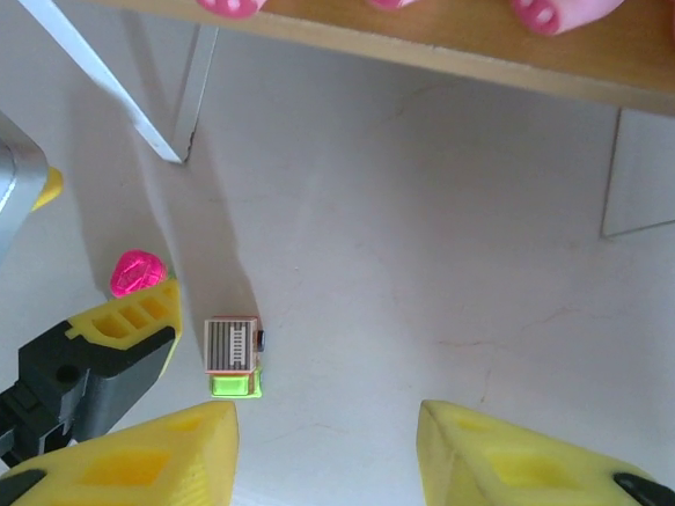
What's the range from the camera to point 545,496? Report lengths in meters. About 0.058 m.
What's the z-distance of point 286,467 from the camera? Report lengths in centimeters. Estimated at 27.0 cm.
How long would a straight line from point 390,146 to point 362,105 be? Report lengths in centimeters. Approximately 3.2 cm.
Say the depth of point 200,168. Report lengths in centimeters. Close to 28.7 cm.
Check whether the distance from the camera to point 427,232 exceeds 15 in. no
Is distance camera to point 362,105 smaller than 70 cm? yes
